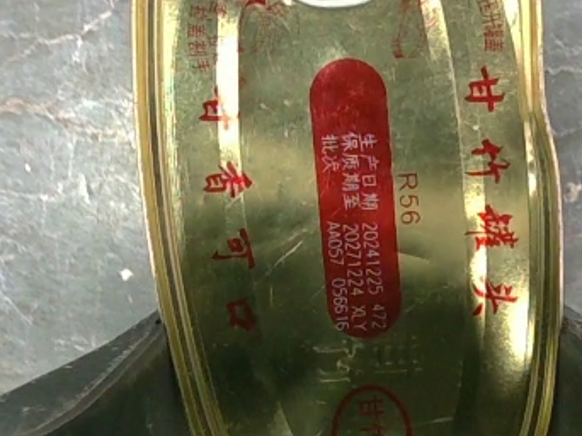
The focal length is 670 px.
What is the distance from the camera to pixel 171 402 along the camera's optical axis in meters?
0.121

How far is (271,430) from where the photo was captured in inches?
4.63

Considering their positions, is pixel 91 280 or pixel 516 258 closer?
pixel 516 258

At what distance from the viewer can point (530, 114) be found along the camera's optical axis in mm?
108

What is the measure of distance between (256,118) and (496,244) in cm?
4.6

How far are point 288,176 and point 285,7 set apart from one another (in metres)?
0.028

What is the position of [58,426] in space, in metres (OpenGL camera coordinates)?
(-0.027, -0.025, -0.081)

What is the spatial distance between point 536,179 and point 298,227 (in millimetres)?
42

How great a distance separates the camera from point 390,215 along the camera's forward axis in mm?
113

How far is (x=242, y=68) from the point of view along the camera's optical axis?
114 mm

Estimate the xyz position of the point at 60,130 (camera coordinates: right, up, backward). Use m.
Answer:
(-0.054, 0.020, -0.164)

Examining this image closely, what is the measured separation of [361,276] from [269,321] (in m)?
0.018

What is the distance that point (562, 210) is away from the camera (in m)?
0.154

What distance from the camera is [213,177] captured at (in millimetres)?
117

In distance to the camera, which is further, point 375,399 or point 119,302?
point 119,302

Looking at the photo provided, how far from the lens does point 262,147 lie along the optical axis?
0.115m

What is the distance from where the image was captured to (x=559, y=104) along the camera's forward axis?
15.2 cm

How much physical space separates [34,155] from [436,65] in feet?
0.335

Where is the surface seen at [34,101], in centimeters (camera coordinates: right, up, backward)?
(-5.9, 2.7, -16.4)

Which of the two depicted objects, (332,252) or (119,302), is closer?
(332,252)

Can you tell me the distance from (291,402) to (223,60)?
2.37 inches
